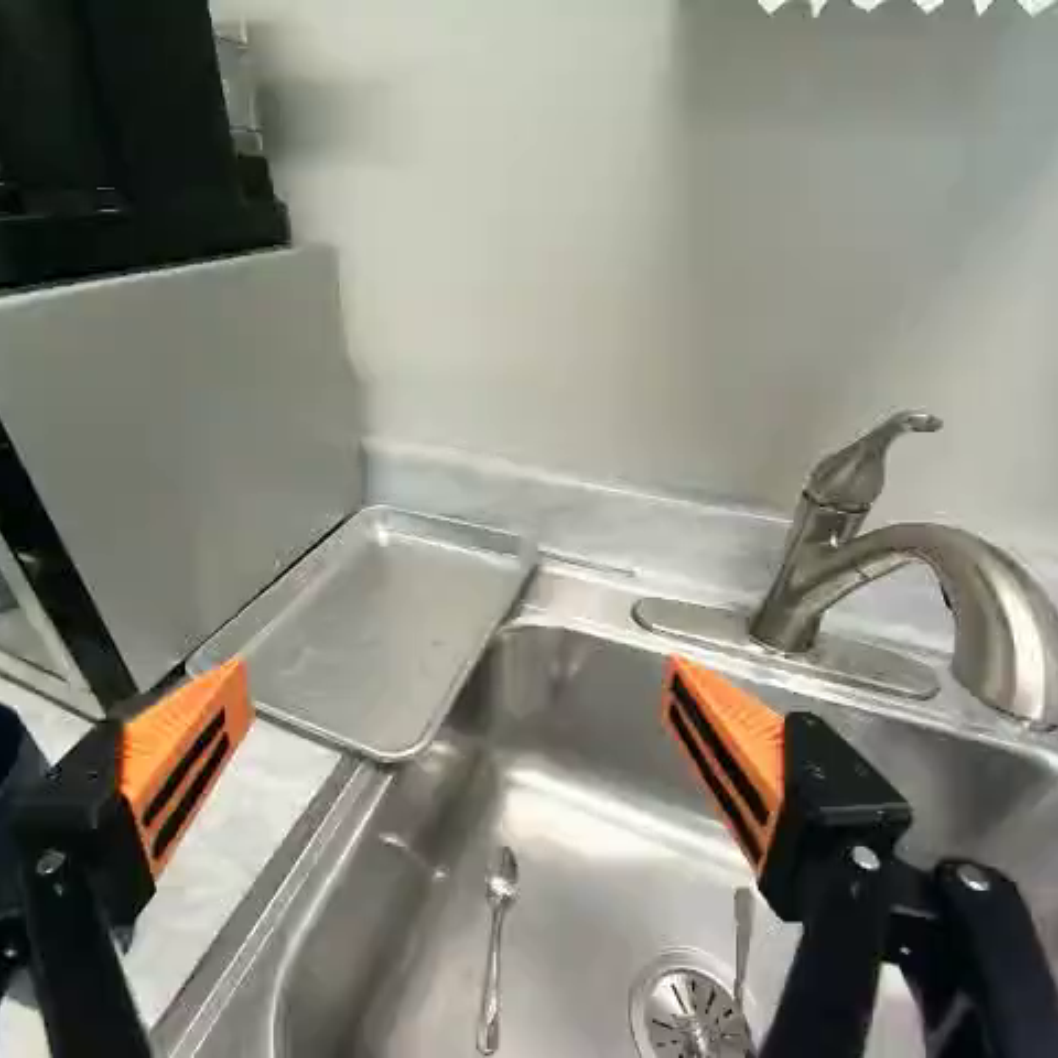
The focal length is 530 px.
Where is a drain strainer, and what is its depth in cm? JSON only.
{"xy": [688, 1015], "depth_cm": 45.0}
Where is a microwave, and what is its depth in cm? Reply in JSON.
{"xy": [62, 474], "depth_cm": 32.7}
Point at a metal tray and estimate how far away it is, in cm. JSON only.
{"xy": [360, 644], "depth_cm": 51.1}
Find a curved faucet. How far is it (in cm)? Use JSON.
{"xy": [1017, 660], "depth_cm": 24.1}
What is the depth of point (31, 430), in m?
0.304
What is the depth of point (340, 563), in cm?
61.9
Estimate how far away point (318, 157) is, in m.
0.535
